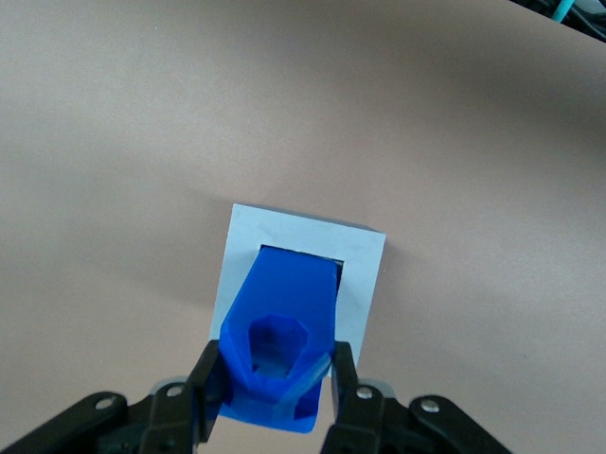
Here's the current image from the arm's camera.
depth reading for the surface at (565, 289) (inches) ... 11.3
the surface at (355, 124) range from camera (inches) ... 11.1
the surface at (162, 191) compared to the surface at (345, 300), nearer ... surface at (345, 300)
distance camera to the surface at (264, 130) (inches) ... 11.2
range to the surface at (200, 83) (inches) ... 11.1
the surface at (247, 64) / the surface at (355, 124) distance (inches) ... 3.8
measured distance the surface at (345, 300) to the surface at (565, 289) (inches) ... 8.0
depth to the surface at (247, 64) (inches) ... 11.1
